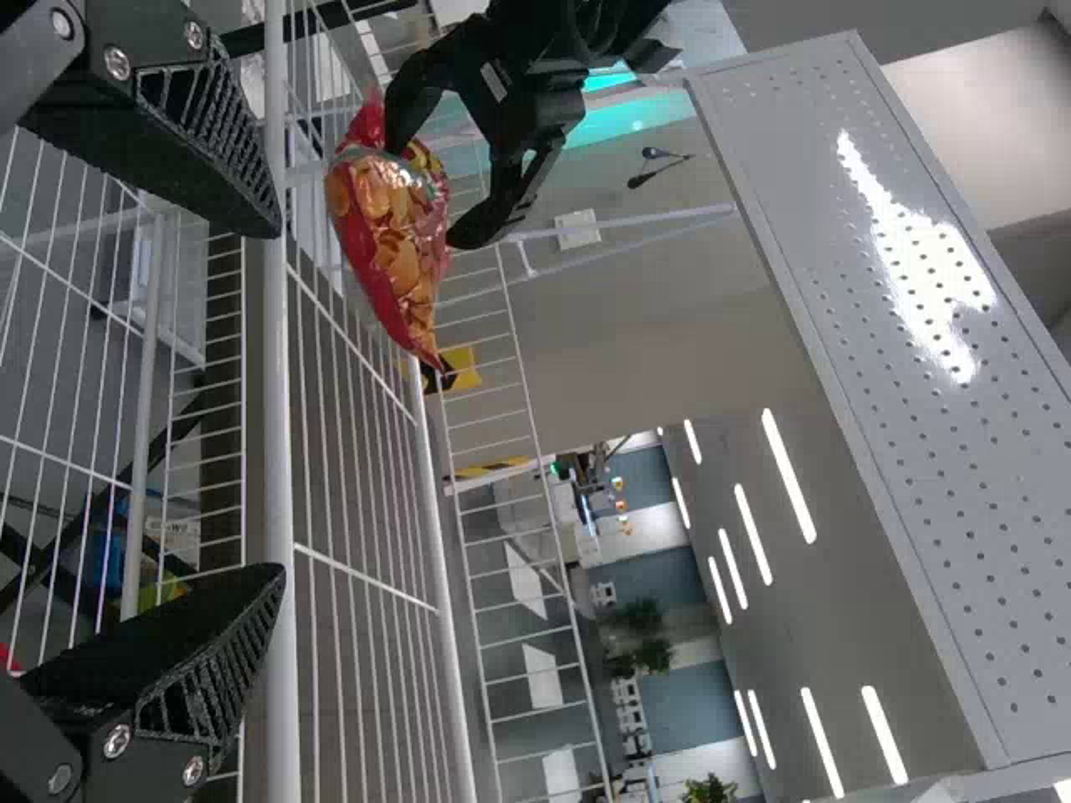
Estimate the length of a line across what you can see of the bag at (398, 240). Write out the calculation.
Real span ≈ 7.7 cm
Edge pixels: (339, 242), (443, 240)
Span in the image = √((443 − 339)² + (242 − 240)²) = 104 px
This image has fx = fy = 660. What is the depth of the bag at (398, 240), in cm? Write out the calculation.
Depth = focal length × real span / span in the image = 660 × 7.7 / 104 = 48.9 cm
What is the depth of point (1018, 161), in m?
1.76
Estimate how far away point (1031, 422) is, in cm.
51.5
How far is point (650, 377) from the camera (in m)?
2.05
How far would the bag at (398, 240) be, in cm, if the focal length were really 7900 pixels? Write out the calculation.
Depth = focal length × real span / span in the image = 7900 × 7.7 / 104 = 584.9 cm
